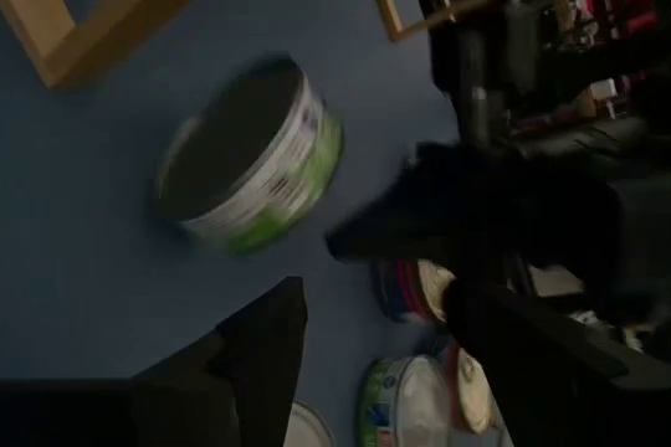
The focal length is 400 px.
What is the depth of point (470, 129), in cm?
19.1
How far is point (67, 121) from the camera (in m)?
0.168
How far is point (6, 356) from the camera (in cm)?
13.8
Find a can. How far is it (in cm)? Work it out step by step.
Pixel: (252, 157)
Edges: (181, 225), (321, 100)
Apparent span = √((321 - 181)² + (225 - 100)²) = 188 px
True span ≈ 7.6 cm
Depth = focal length × true span / apparent span = 400 × 7.6 / 188 = 16.2 cm
